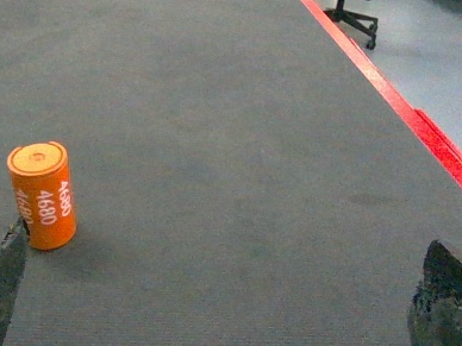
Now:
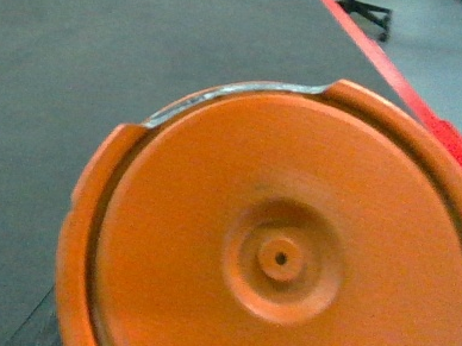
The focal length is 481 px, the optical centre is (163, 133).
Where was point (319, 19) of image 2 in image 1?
[302, 20]
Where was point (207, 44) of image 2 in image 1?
[194, 44]
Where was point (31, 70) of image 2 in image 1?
[23, 70]
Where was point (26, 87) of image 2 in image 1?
[18, 85]
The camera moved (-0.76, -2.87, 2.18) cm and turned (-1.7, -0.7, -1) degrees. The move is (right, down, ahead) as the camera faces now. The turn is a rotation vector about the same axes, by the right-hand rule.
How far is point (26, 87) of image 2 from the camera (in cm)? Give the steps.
Match in image 1: (18, 85)
Lens distortion: small
Corrected for the turn = (18, 85) rotated by (1.7, 0.7, 1) degrees = (25, 68)
Parallax in y = 68 − 87 = -19 px
Pixels from centre = 68 − 133 = -65 px
Depth = (focal length × move down − pixels from centre × move ahead) / parallax = (481 × (-2.87) − (-65) × 2.18) / (-19) = (-1380.47 − (-141.7)) / (-19) = -1238.77 / (-19) = 65.2 cm
